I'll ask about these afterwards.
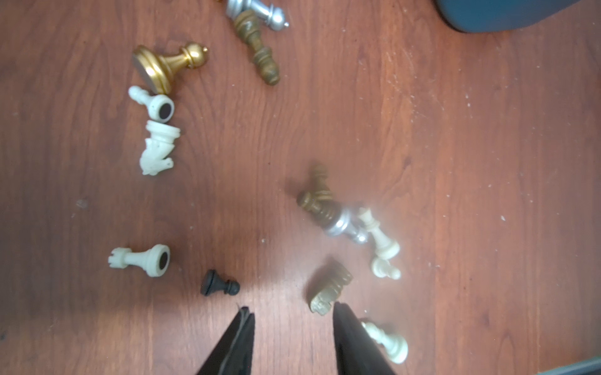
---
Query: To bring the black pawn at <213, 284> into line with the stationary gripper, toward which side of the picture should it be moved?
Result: right
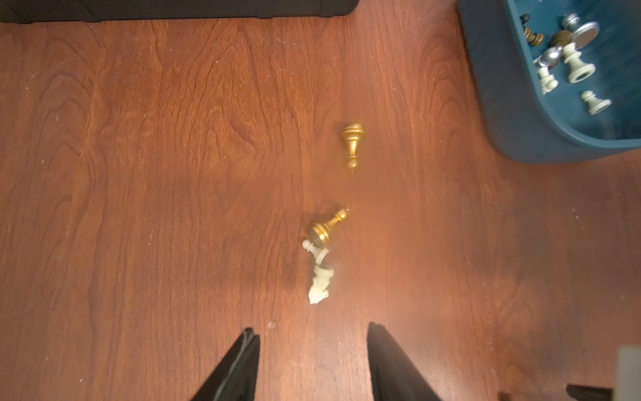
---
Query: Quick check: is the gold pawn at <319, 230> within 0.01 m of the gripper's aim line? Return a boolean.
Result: false
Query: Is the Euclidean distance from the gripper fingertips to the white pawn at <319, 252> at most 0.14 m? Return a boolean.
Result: true
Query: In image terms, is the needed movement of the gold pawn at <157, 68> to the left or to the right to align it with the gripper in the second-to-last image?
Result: right
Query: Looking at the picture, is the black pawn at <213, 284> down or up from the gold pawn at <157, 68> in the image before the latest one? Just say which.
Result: down
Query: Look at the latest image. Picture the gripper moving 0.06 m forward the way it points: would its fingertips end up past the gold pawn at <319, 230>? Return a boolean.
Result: false
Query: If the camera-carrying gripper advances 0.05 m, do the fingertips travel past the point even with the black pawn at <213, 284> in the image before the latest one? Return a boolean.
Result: true
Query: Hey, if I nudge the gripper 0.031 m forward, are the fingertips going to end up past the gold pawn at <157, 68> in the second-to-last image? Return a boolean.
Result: false
